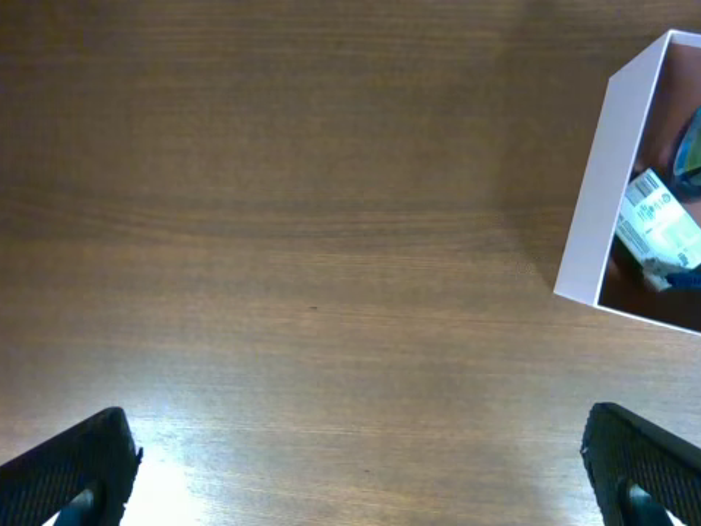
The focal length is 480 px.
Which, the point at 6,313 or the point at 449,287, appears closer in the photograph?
the point at 449,287

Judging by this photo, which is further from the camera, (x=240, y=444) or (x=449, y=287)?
(x=240, y=444)

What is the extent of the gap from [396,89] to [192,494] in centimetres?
42.8

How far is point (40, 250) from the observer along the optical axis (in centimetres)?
47.6

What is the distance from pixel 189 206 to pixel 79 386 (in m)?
0.21

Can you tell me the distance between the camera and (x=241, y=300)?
44.8 centimetres

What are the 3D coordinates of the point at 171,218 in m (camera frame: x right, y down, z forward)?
(-0.170, -0.042, 0.456)

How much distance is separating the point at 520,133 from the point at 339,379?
0.27 meters

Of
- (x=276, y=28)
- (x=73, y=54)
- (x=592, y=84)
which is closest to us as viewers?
(x=592, y=84)

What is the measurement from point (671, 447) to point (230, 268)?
16.23 inches

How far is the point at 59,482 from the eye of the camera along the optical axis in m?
0.07

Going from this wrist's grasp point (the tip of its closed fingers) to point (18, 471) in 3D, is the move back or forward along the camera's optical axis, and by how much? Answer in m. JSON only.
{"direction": "back", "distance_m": 0.026}

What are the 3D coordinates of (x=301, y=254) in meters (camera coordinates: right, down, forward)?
(-0.045, -0.007, 0.439)

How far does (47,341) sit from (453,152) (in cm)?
43.4

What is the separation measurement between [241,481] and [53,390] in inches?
8.28

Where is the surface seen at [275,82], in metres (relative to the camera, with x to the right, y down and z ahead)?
(-0.069, -0.166, 0.437)

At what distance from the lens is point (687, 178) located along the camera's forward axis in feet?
1.18

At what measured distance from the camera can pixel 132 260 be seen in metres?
0.46

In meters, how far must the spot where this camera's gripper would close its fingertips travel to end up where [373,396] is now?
0.35

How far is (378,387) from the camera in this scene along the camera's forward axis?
0.43 m

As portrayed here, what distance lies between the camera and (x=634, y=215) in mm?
371

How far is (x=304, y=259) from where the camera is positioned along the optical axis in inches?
17.28

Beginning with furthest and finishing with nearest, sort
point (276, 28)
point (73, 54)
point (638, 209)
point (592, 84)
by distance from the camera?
point (73, 54) > point (276, 28) > point (592, 84) > point (638, 209)

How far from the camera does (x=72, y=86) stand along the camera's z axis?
1.527 ft

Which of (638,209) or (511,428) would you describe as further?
(511,428)

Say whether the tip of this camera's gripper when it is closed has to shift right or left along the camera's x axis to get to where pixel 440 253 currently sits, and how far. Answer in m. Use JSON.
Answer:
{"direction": "right", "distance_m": 0.078}

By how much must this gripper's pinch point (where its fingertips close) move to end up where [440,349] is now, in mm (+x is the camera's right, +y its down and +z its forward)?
(79, 44, 329)
